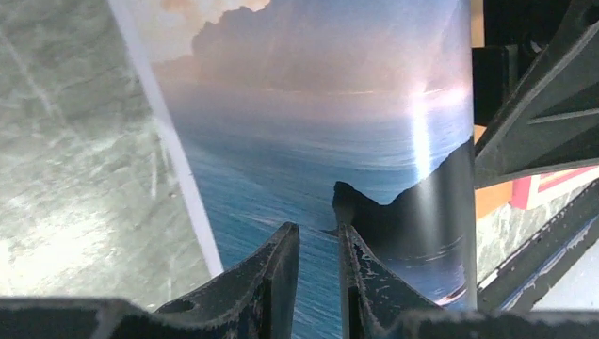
What depth would a depth sensor at the camera report for point 188,72 in millimetres? 166
what is distance of point 365,52 to the camera
Measure in millimetres. 121
How much distance separates the camera from point 527,302 in millimetres? 492
If you measured straight from point 21,7 to point 119,171 with a ruler, what would you get in millimetres? 76
Depth reading at point 580,301 in millimetres? 613
